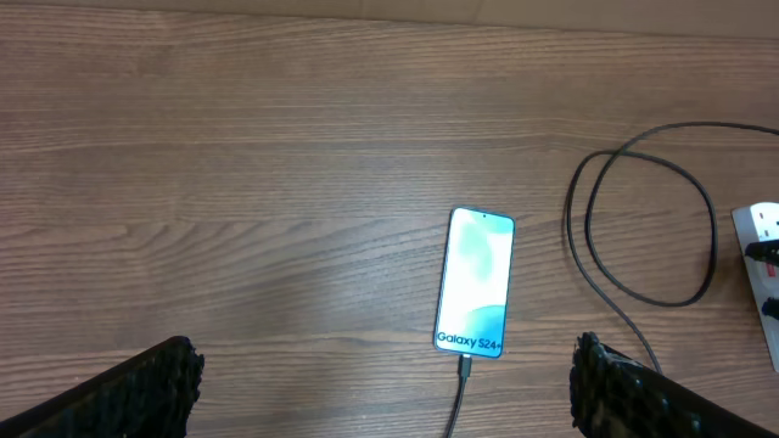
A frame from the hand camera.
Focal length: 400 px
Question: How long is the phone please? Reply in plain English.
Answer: The estimated length of the phone is 0.157m.

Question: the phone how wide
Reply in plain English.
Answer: The real-world width of the phone is close to 0.076m.

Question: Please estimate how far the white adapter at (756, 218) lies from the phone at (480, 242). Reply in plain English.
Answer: The actual distance between the white adapter at (756, 218) and the phone at (480, 242) is close to 0.357m.

